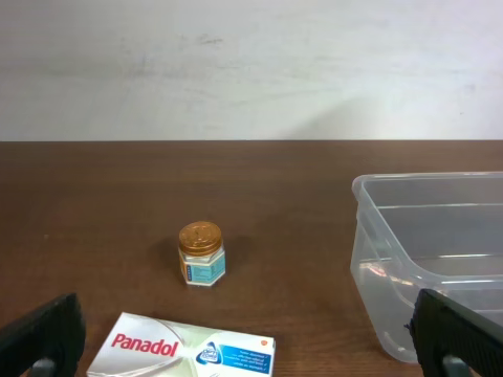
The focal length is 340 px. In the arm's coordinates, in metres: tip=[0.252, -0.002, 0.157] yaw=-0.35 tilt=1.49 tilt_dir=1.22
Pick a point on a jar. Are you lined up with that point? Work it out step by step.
Jar: pixel (200, 236)
Going straight down, the gripper lands: below the image
Error right in the image ≈ -0.044 m
Error up in the image ≈ 0.180 m
Image right, in the arm's axes = (cos(yaw), sin(yaw)) = (cos(-0.35), sin(-0.35)) = (0.939, -0.343)
Image up, in the arm's axes = (-sin(yaw), cos(yaw)) = (0.343, 0.939)
Move = error right * image right + error up * image up = -0.044 * (0.939, -0.343) + 0.180 * (0.343, 0.939) = (0.020, 0.184) m
Target = tip + move = (0.252, -0.002) + (0.020, 0.184) = (0.272, 0.182) m
Length of the move = sqrt(0.020^2 + 0.184^2) = 0.185 m
Lined up (within 0.02 m)? 0.185 >= 0.02, so no
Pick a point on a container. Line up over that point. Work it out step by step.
Container: pixel (471, 235)
Going straight down, the gripper lands: below the image
Error right in the image ≈ 0.231 m
Error up in the image ≈ 0.216 m
Image right, in the arm's axes = (cos(yaw), sin(yaw)) = (cos(-0.35), sin(-0.35)) = (0.939, -0.343)
Image up, in the arm's axes = (-sin(yaw), cos(yaw)) = (0.343, 0.939)
Move = error right * image right + error up * image up = 0.231 * (0.939, -0.343) + 0.216 * (0.343, 0.939) = (0.291, 0.124) m
Target = tip + move = (0.252, -0.002) + (0.291, 0.124) = (0.543, 0.122) m
Length of the move = sqrt(0.291^2 + 0.124^2) = 0.316 m
Lined up before the move (within 0.02 m)? 0.316 >= 0.02, so no
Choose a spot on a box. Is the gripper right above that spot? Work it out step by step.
Box: pixel (153, 347)
Going straight down, the gripper lands: below the image
Error right in the image ≈ -0.066 m
Error up in the image ≈ 0.084 m
Image right, in the arm's axes = (cos(yaw), sin(yaw)) = (cos(-0.35), sin(-0.35)) = (0.939, -0.343)
Image up, in the arm's axes = (-sin(yaw), cos(yaw)) = (0.343, 0.939)
Move = error right * image right + error up * image up = -0.066 * (0.939, -0.343) + 0.084 * (0.343, 0.939) = (-0.033, 0.102) m
Target = tip + move = (0.252, -0.002) + (-0.033, 0.102) = (0.219, 0.100) m
Length of the move = sqrt((-0.033)^2 + 0.102^2) = 0.107 m
Lined up (within 0.02 m)? 0.107 >= 0.02, so no
